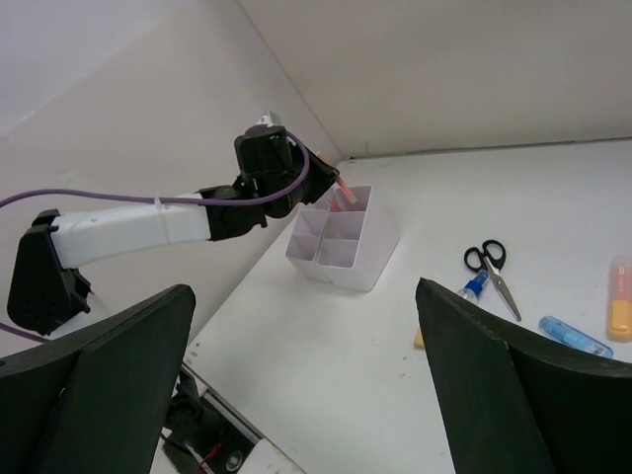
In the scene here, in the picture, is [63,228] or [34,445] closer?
[34,445]

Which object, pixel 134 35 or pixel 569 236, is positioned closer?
pixel 569 236

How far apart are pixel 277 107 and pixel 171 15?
12.83 inches

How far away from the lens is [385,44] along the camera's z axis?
0.807 metres

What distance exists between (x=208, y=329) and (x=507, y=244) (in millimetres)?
668

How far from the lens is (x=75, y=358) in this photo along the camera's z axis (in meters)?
0.079

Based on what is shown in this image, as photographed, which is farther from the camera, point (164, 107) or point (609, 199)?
point (164, 107)

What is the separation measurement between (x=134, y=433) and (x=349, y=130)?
106.6cm

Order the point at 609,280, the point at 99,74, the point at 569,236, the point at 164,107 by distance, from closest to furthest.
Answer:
the point at 609,280 < the point at 569,236 < the point at 99,74 < the point at 164,107

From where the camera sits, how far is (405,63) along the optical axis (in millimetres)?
815

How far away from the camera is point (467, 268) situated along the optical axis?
0.635 m

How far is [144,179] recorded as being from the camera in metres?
0.849

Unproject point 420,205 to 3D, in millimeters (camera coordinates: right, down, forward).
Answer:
(213, -71, 815)

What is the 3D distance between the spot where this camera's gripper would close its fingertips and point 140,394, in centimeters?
6.6

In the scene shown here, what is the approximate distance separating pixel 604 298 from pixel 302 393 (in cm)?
45.1

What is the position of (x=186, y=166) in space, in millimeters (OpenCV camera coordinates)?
(-306, -171, 905)

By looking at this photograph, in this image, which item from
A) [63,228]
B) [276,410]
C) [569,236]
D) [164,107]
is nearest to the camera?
[63,228]

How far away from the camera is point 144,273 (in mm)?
861

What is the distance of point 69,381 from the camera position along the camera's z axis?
0.247 ft

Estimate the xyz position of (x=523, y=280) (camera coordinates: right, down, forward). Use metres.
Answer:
(0.299, 0.060, 0.562)

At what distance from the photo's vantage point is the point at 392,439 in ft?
1.659

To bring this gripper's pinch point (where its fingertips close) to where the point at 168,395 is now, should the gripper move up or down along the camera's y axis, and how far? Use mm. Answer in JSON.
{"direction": "down", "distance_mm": 30}

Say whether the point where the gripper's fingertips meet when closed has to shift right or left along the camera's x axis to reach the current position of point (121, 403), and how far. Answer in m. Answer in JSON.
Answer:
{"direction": "left", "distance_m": 0.043}

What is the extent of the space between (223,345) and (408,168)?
23.32 inches

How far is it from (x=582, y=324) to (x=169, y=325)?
521 millimetres

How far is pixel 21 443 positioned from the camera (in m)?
0.064

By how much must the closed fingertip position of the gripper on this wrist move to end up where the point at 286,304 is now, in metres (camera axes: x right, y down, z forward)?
(-0.060, 0.118, 0.678)
